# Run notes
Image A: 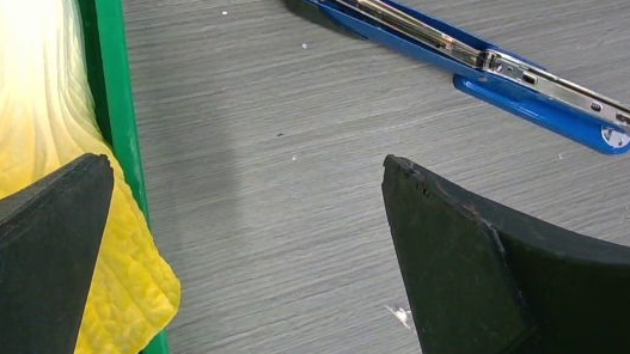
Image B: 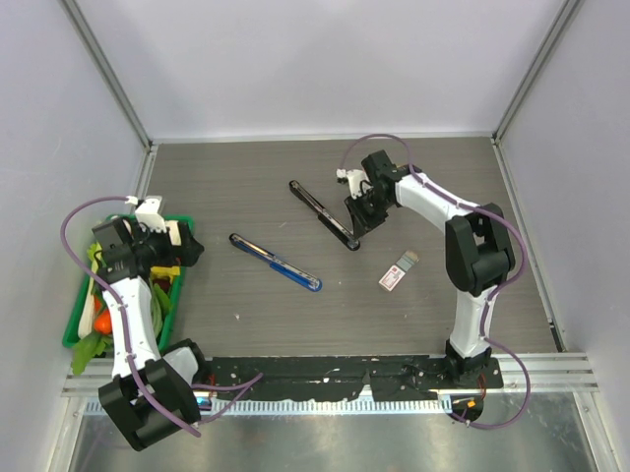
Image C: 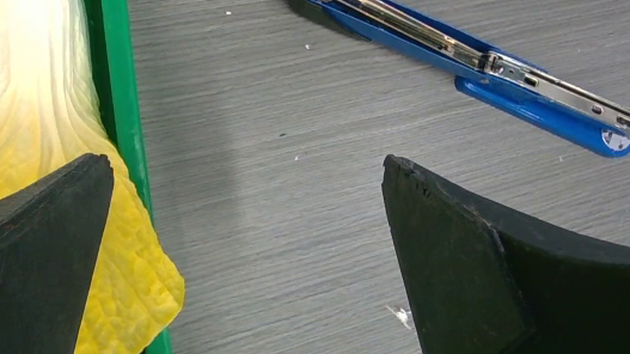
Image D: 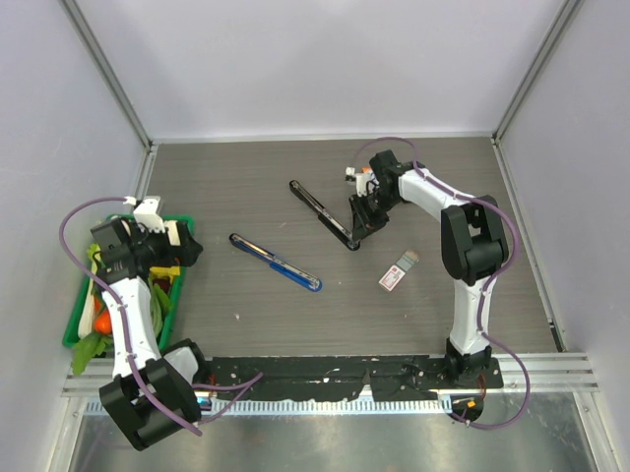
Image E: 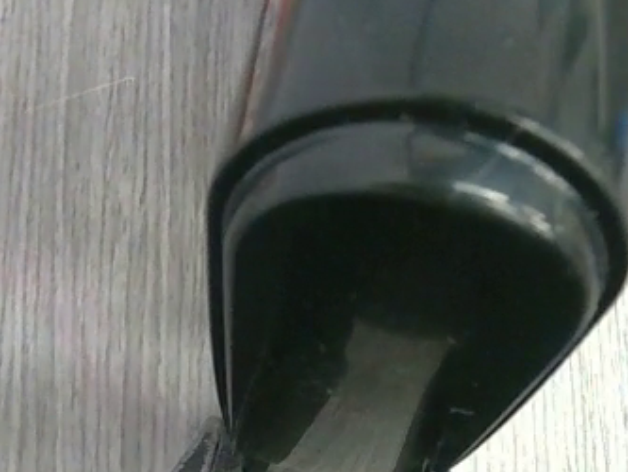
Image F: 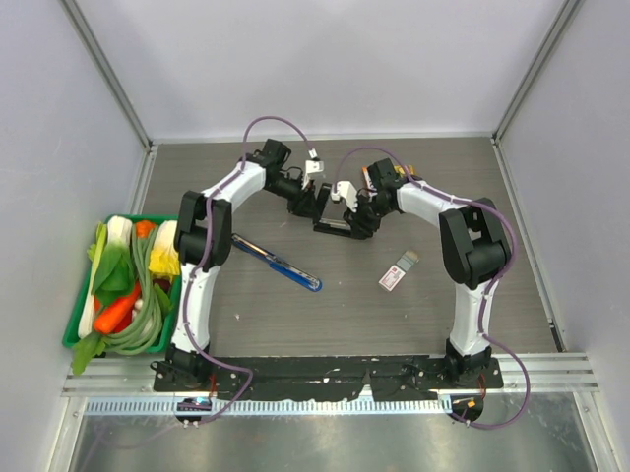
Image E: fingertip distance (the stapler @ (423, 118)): 10.1 cm
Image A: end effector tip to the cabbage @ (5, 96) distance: 11.1 cm
